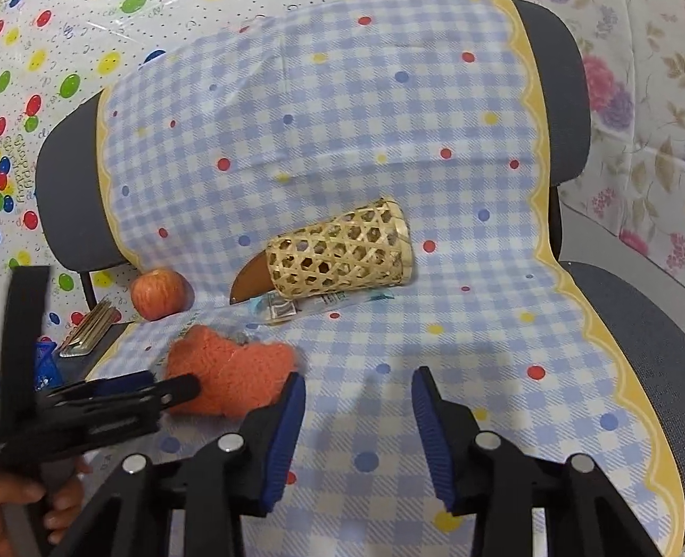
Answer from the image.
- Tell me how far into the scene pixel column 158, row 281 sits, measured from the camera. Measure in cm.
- 38.9 centimetres
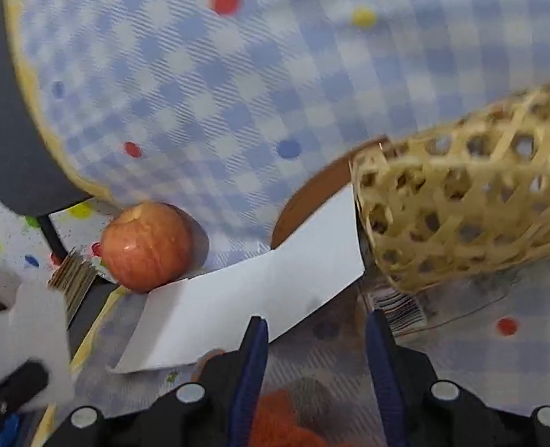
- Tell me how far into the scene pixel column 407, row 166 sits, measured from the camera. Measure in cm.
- 12.9 centimetres
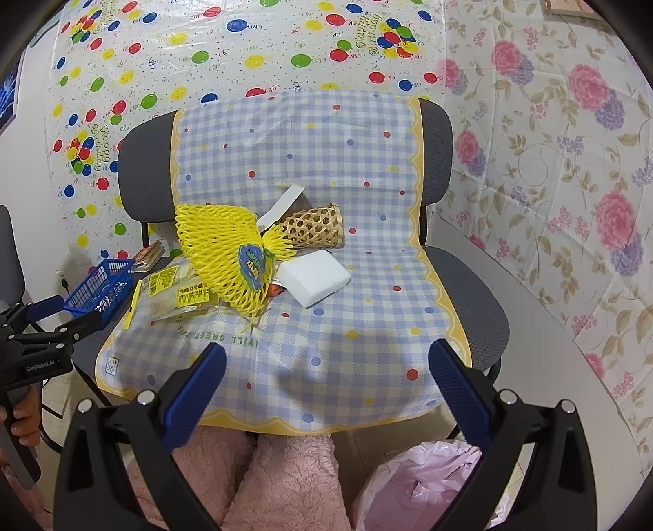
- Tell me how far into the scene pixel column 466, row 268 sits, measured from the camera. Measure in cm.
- 45.3 centimetres
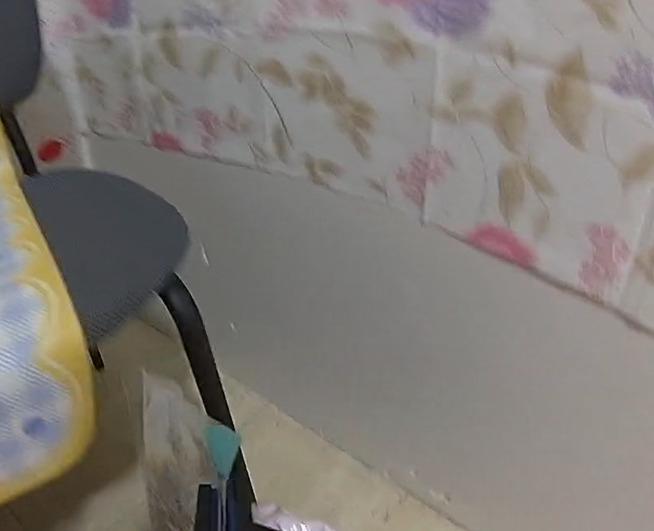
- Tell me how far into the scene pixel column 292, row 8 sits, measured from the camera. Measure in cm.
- 49.2 centimetres
